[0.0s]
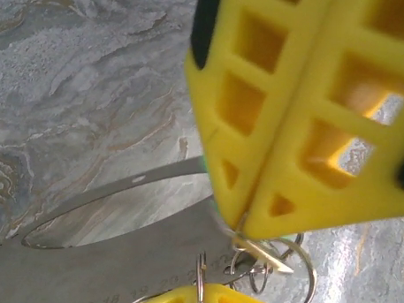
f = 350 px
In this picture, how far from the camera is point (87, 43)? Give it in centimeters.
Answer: It's roughly 27.2 cm from the lens.
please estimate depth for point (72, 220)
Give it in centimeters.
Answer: I'd estimate 20.5 cm.
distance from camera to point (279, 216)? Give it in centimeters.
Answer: Its depth is about 6.5 cm.
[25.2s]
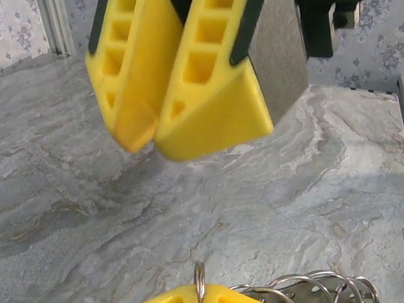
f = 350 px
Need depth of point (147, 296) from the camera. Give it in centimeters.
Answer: Depth: 27.6 cm.
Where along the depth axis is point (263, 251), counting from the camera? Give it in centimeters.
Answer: 31.2 cm.
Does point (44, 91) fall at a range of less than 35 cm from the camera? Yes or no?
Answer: No.
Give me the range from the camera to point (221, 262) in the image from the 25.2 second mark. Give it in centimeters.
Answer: Close to 30.3 cm.
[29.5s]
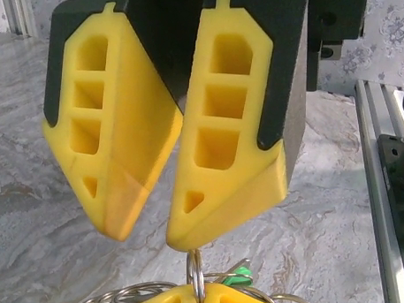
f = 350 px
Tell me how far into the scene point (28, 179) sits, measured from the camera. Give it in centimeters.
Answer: Maybe 35.9 cm.
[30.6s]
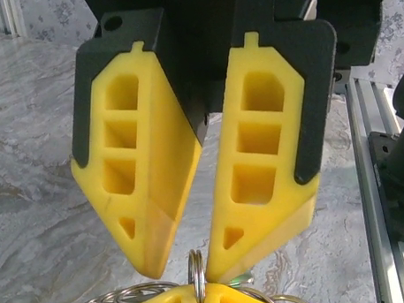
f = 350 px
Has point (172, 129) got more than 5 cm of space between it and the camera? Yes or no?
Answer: Yes.
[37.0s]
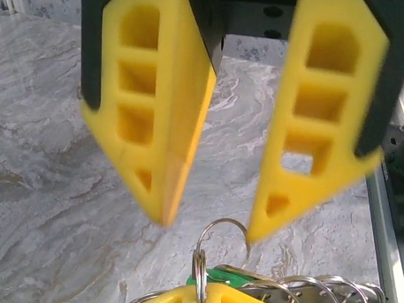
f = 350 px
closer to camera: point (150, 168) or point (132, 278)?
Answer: It's point (150, 168).
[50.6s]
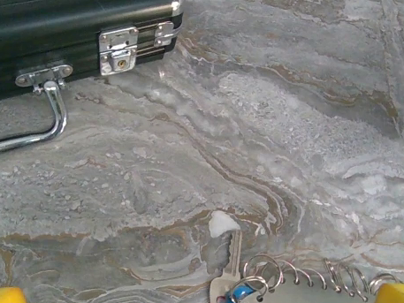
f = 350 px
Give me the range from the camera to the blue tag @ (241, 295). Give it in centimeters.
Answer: Roughly 20.8 cm from the viewpoint.
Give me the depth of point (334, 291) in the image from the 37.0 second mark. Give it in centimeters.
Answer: Around 24.3 cm.
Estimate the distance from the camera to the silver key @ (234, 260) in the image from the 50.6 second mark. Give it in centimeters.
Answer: 22.4 cm, roughly.
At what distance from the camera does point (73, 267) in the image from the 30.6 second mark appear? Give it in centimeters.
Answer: The depth is 27.4 cm.
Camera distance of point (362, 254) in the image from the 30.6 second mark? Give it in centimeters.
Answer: Point (362, 254) in the image from the 30.6 second mark sits about 31.5 cm away.
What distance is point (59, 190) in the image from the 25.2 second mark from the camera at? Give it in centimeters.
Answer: I'd estimate 38.6 cm.
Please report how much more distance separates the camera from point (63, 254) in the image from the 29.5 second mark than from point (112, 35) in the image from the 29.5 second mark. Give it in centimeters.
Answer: by 18.7 cm
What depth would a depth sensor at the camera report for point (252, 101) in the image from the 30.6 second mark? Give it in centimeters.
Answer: 9.5 cm, roughly.
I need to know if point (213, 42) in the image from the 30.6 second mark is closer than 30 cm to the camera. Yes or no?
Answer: Yes.
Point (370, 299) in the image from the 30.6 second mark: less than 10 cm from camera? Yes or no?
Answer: No.
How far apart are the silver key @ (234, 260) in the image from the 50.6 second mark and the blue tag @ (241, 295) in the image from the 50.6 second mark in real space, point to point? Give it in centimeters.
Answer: Estimated: 2.3 cm.
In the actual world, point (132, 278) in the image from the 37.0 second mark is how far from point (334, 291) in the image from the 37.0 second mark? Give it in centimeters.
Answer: The distance is about 15.0 cm.
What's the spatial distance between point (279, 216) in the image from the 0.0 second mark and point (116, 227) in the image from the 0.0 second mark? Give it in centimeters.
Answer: ~15.9 cm
